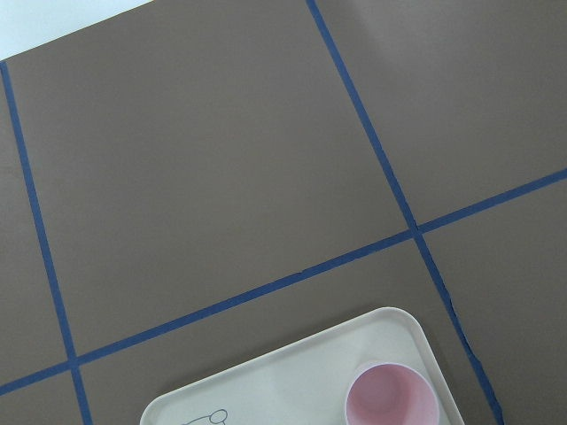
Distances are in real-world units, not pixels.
The distance from the spot at pixel (97, 401) to the spot at pixel (414, 265) is 14.5 inches.
The scene depth at the spot at pixel (57, 267) is 18.7 inches.
From where the picture was taken, the spot at pixel (236, 23) is about 20.5 inches away.
The range from the camera to the spot at pixel (353, 144) is 18.7 inches.
The spot at pixel (414, 265) lies at roughly 17.4 inches from the camera.
